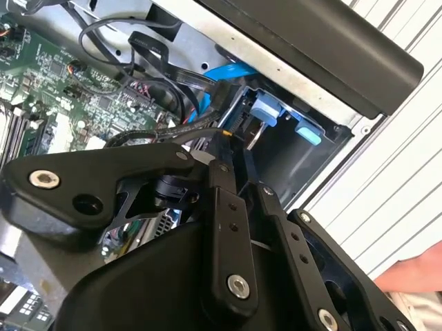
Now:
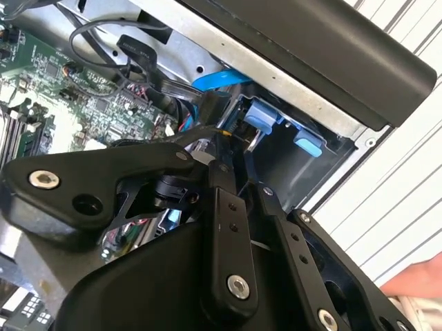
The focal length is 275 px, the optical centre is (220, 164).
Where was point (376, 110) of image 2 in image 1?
[371, 100]
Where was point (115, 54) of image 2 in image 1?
[118, 53]
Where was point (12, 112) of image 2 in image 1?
[16, 109]
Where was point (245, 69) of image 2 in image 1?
[252, 61]
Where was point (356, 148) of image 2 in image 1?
[353, 135]
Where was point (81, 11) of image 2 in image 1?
[92, 9]
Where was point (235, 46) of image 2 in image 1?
[243, 40]
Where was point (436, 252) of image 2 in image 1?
[425, 245]
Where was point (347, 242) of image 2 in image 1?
[342, 237]
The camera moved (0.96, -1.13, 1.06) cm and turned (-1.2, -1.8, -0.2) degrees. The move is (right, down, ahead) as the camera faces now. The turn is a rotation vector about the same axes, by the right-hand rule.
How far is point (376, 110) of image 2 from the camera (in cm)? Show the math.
Match in image 1: (371, 100)
Lens distortion: small
Corrected for the turn = (371, 100) rotated by (1.2, 1.8, 0.2) degrees = (384, 93)
Parallax in y = 93 - 110 = -17 px
Pixels from centre = 93 - 164 = -71 px
Depth = (focal length * move down - pixels from centre * move ahead) / parallax = (275 * (-1.13) - (-71) * 1.06) / (-17) = (-310.75 - (-75.26)) / (-17) = -235.49 / (-17) = 13.9 cm
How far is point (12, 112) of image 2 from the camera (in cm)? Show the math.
Match in image 1: (16, 109)
Lens distortion: small
Corrected for the turn = (16, 109) rotated by (1.2, 1.8, 0.2) degrees = (28, 104)
Parallax in x = 28 - 12 = 16 px
Pixels from centre = 28 - 220 = -192 px
Depth = (focal length * move right - pixels from centre * move ahead) / parallax = (275 * 0.96 - (-192) * 1.06) / 16 = (264 - (-203.52)) / 16 = 467.52 / 16 = 29.2 cm
